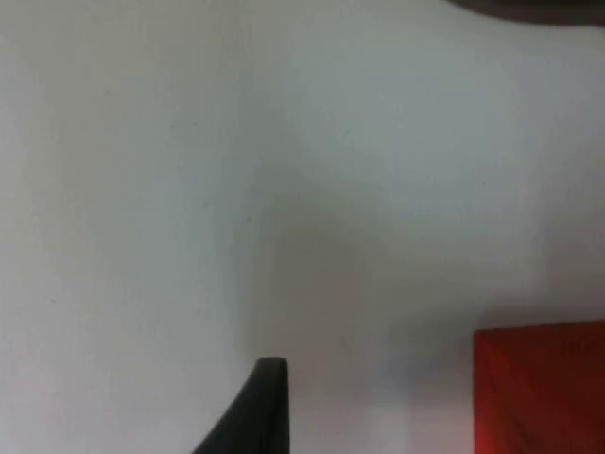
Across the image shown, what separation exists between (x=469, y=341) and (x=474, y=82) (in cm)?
6.0

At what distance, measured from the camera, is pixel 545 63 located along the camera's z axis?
13.2 cm

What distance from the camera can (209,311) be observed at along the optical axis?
130 mm

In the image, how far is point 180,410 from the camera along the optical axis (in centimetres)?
13.3

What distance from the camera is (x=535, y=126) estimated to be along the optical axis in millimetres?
133

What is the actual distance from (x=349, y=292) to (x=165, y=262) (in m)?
0.042

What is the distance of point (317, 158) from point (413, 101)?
0.025m

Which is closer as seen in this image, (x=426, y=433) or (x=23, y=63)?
(x=23, y=63)

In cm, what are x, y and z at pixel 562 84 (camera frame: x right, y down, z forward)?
(5.8, -3.5, 13.3)

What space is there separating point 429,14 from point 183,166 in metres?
0.063

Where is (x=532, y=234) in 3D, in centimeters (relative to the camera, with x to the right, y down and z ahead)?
(5.3, -0.1, 13.7)

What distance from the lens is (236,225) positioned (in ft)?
0.421

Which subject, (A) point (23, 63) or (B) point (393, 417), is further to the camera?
(B) point (393, 417)

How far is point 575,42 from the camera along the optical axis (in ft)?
0.432

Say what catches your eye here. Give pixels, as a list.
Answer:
- cube (539,388)

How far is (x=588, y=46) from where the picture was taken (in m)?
0.132

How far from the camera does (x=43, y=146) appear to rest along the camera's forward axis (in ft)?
0.398
